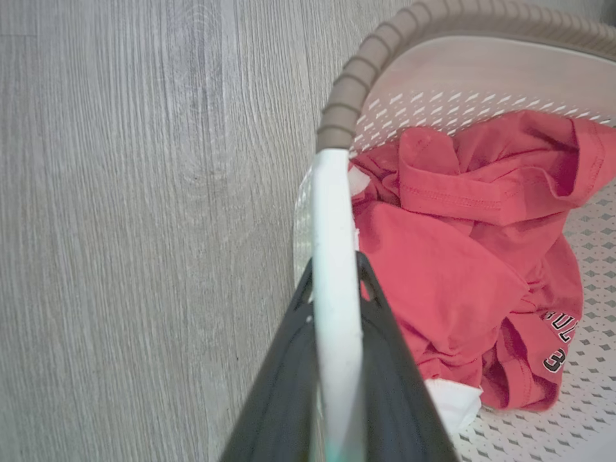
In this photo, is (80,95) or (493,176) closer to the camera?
(493,176)

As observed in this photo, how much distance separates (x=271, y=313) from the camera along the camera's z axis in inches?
9.45

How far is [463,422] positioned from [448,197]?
5.73 inches

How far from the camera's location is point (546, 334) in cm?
20.6

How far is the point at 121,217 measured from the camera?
222mm

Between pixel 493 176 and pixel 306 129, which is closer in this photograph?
pixel 493 176

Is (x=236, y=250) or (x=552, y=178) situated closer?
(x=552, y=178)

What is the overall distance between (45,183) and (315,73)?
20.1 cm

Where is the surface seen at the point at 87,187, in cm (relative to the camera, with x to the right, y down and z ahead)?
(-14.3, -2.9, 21.8)

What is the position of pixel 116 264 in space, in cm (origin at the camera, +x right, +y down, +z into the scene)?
(-12.5, 2.2, 22.1)

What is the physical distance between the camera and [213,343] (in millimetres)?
232

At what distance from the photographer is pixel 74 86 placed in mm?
216

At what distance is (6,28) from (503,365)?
0.395 metres

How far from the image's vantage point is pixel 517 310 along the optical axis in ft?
0.690

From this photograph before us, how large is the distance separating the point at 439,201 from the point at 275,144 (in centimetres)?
13.2

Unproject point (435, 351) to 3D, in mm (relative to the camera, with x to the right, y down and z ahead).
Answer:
(77, 73, 182)

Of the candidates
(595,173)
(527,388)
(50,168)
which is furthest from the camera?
(50,168)

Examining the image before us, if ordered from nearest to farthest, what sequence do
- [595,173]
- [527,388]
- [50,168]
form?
[595,173] → [527,388] → [50,168]

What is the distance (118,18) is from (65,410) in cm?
26.3

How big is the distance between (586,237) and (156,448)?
36.3 centimetres

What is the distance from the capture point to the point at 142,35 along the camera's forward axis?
0.225 meters

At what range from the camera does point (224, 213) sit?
23.5cm

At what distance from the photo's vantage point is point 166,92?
22.8 centimetres
